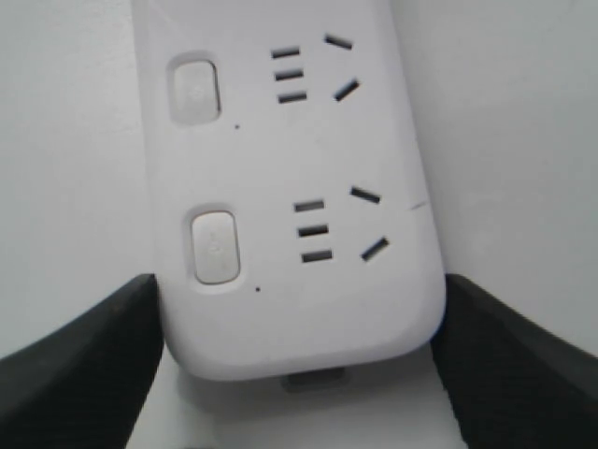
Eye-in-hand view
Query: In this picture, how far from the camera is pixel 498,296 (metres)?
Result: 0.138 metres
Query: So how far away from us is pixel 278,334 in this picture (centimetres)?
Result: 10.5 centimetres
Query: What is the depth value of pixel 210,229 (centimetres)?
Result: 11.0 centimetres
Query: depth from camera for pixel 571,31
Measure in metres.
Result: 0.153 metres
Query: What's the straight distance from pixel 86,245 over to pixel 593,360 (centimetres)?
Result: 13.7 centimetres
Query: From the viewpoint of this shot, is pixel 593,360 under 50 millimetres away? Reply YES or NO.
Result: NO
